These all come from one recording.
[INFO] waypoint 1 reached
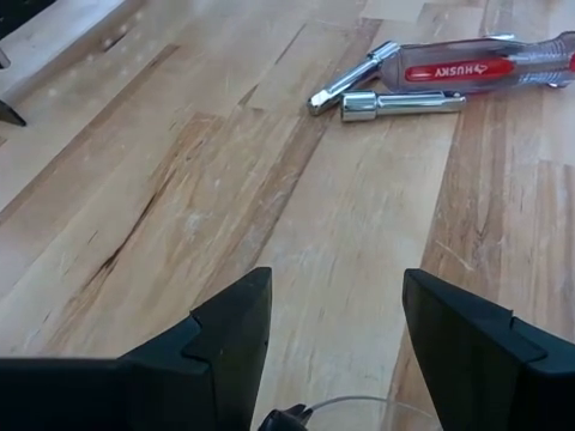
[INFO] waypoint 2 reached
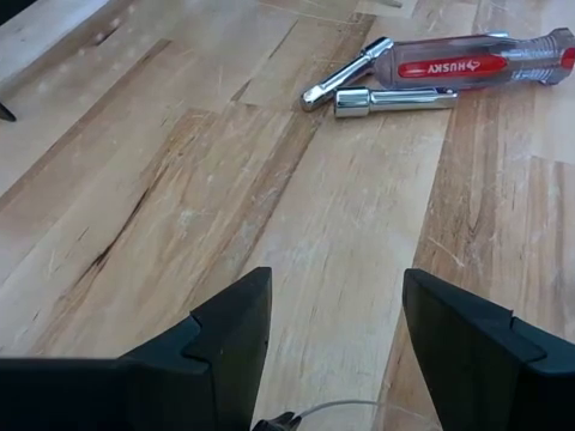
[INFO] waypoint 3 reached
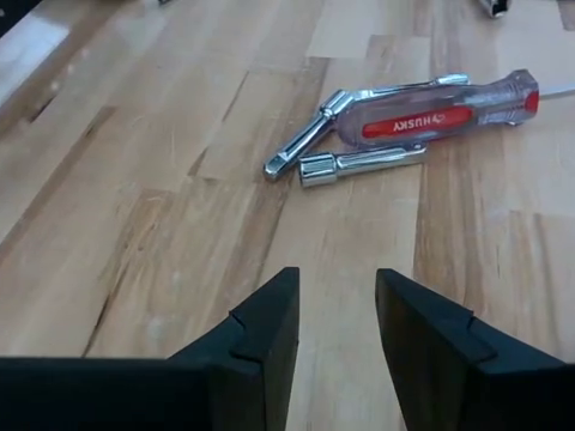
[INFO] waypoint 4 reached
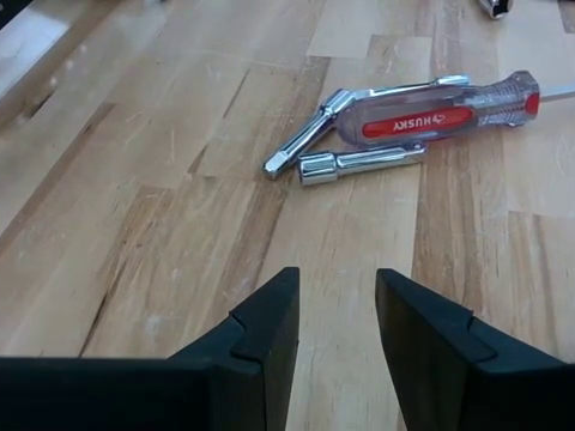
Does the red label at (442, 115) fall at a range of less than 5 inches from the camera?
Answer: No.
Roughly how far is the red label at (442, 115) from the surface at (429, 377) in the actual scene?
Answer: 7 inches.
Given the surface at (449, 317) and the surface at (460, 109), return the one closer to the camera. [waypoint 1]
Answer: The surface at (449, 317).
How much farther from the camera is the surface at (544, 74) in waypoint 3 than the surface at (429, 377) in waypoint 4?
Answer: 7 inches.
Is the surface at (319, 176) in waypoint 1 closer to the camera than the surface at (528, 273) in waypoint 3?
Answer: No.
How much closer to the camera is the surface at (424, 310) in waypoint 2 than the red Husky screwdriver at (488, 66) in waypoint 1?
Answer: 5 inches.
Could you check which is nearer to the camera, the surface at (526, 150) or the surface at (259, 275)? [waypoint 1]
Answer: The surface at (259, 275).
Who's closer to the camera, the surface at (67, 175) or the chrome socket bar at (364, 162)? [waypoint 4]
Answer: The chrome socket bar at (364, 162).
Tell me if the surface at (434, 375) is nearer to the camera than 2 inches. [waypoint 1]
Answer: No.
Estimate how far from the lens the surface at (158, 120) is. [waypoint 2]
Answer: 10 inches.
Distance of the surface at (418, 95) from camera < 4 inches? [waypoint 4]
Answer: No.
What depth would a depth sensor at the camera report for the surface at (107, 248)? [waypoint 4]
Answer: 8 inches.
